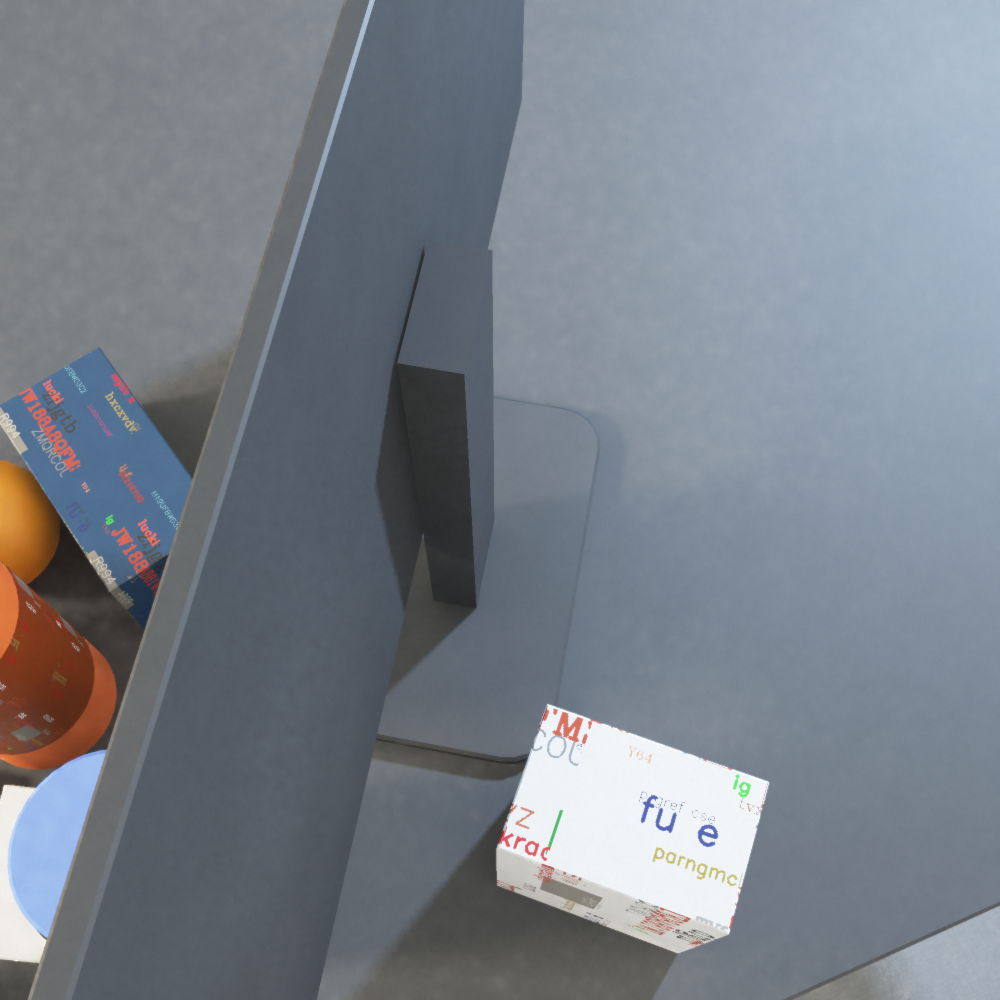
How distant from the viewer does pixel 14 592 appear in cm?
53.5

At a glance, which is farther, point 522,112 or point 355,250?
point 522,112

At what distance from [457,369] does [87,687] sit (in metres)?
0.311

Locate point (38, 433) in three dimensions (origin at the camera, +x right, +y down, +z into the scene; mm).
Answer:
(-253, -37, 658)

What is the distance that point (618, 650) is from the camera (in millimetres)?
684

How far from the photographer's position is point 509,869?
0.548 metres

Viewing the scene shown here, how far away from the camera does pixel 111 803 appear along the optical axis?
23.5 centimetres

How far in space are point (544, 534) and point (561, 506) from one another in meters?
0.021

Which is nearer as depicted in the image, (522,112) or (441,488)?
(441,488)

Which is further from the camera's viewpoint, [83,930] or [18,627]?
[18,627]

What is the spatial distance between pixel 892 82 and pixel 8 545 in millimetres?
663

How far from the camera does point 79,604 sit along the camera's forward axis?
0.694 m

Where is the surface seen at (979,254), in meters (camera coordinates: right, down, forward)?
(0.317, -0.162, 0.792)

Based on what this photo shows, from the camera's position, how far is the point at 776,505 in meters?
0.720

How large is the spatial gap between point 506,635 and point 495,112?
281 millimetres

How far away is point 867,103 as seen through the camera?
0.843 metres

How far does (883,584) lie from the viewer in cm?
70.0
